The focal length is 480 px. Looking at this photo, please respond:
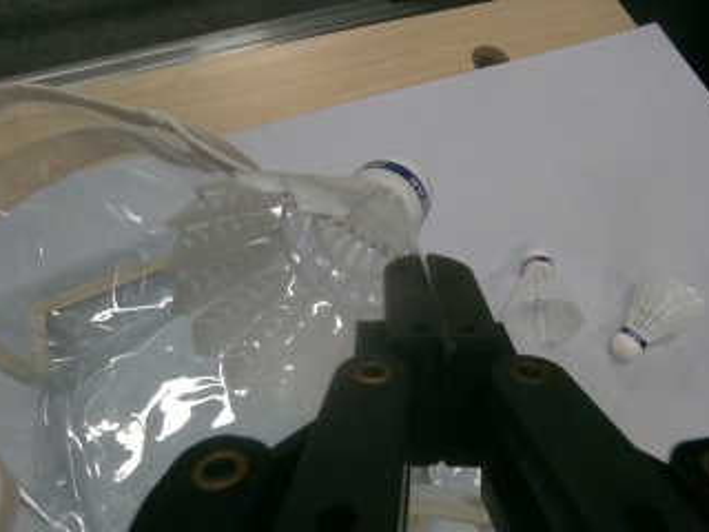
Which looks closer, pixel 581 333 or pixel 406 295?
pixel 406 295

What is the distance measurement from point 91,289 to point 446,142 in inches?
13.09

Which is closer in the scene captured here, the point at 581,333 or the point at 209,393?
the point at 209,393

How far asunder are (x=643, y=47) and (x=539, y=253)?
1.194 feet

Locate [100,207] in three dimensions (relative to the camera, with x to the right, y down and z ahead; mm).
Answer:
(-197, -46, 380)

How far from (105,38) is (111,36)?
1.7 cm

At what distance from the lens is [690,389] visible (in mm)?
423

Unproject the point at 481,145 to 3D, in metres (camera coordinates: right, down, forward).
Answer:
(0.128, -0.121, 0.475)

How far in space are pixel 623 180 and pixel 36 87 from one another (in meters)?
0.510

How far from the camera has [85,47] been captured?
1.201 metres

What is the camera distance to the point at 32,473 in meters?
0.310

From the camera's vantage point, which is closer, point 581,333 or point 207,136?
point 207,136

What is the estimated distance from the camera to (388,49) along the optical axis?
1.718 ft

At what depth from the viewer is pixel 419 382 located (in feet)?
0.264

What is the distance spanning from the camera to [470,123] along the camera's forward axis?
482 mm

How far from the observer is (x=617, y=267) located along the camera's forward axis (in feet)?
1.491

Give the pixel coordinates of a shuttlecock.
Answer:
[351,216]

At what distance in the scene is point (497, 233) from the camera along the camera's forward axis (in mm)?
442
